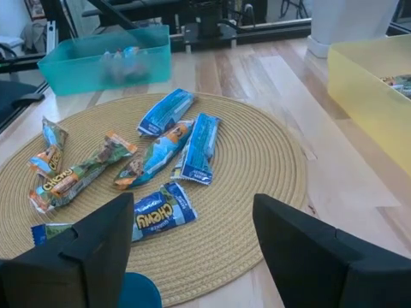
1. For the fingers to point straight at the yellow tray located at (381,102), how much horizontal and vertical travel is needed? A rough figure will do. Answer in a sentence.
To line the gripper up with the yellow tray located at (381,102), it should move 21 cm to the right and 1 cm up.
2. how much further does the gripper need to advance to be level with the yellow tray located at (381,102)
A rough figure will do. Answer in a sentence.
Along where the gripper points, the separation between its tips and the yellow tray located at (381,102) is 20 cm.
